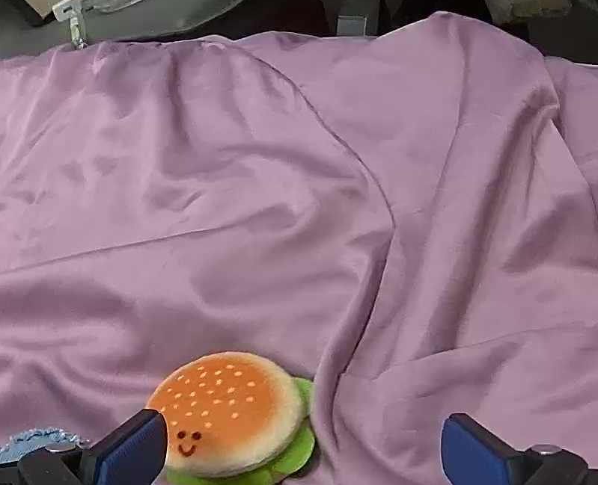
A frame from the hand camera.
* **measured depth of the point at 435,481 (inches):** 5.9
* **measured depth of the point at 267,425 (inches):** 6.5
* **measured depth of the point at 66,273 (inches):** 9.5
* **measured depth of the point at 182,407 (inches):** 7.0
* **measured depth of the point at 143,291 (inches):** 8.7
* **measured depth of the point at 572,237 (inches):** 7.5
